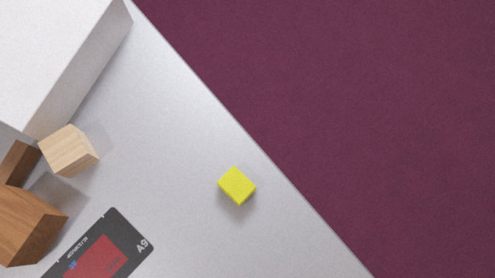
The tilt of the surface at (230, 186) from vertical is 90 deg.
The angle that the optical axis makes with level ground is 76 deg.
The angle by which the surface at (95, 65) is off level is 90 deg.
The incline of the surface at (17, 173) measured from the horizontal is 90 deg.
